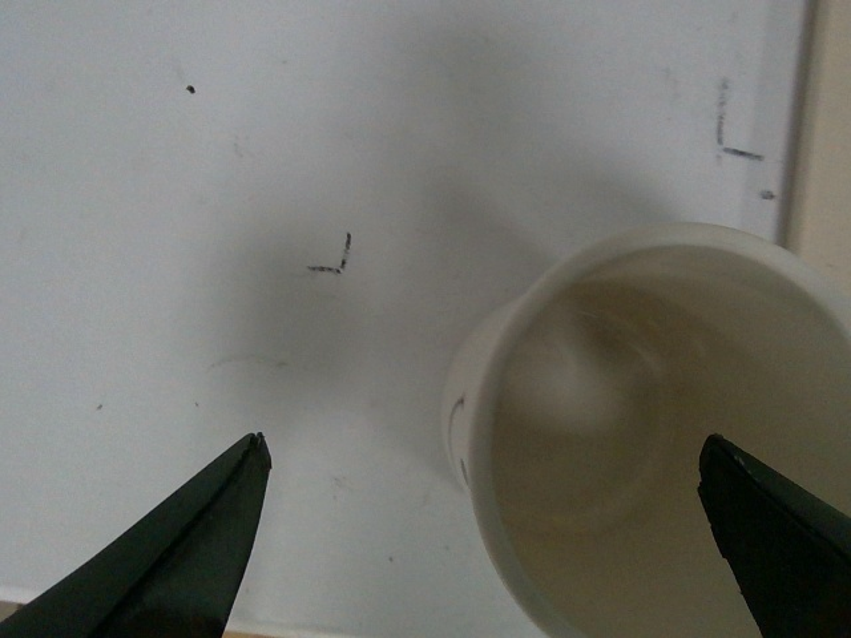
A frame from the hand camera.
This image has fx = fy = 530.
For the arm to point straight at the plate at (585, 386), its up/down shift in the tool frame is 4.1 centimetres down.
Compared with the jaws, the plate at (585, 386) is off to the right.
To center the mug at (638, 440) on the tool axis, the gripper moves 6.6 centimetres right and 5.7 centimetres down.
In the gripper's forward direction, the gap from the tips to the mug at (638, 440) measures 6.2 centimetres.
